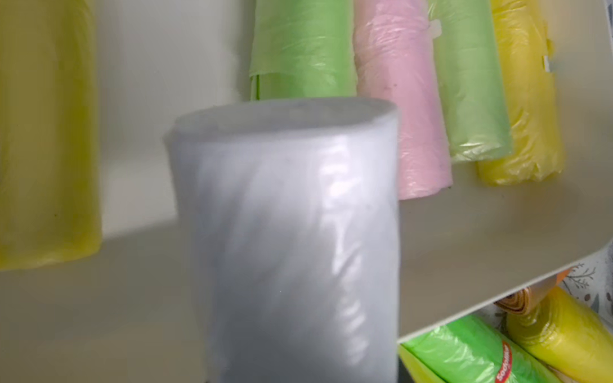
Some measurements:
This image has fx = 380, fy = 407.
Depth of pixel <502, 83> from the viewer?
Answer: The camera is 22.4 centimetres from pixel <502, 83>.
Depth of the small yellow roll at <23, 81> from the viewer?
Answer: The camera is 13.2 centimetres from the small yellow roll at <23, 81>.
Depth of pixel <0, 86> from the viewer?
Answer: The camera is 12.9 centimetres from pixel <0, 86>.
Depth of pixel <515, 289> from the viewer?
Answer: The camera is 19.0 centimetres from pixel <515, 289>.
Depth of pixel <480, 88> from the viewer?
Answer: The camera is 21.6 centimetres from pixel <480, 88>.
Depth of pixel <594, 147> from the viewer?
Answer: The camera is 24.2 centimetres from pixel <594, 147>.
